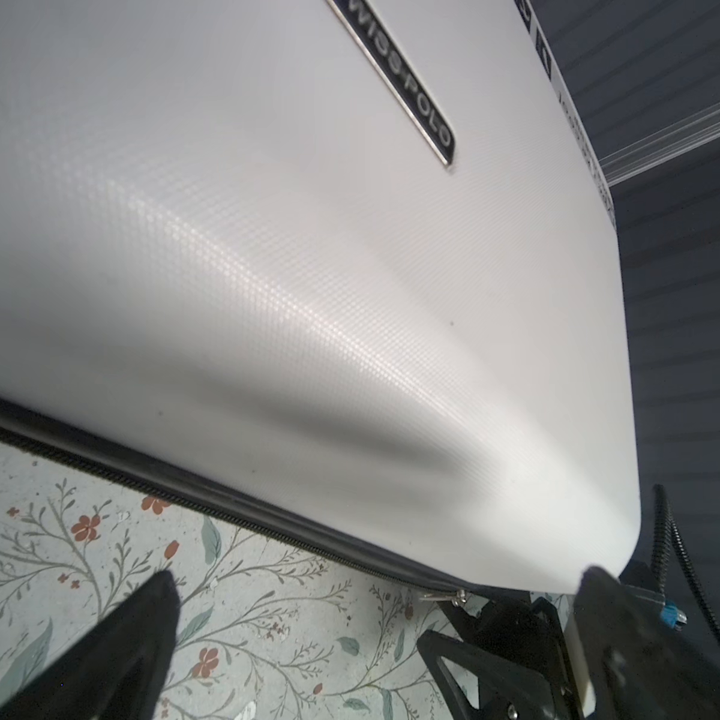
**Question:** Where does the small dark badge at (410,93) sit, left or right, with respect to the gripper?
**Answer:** Right.

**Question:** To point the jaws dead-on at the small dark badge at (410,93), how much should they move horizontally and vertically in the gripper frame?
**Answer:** 1.1 cm to the right, 10.0 cm up.

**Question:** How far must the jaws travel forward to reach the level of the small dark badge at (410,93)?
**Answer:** 7.4 cm.

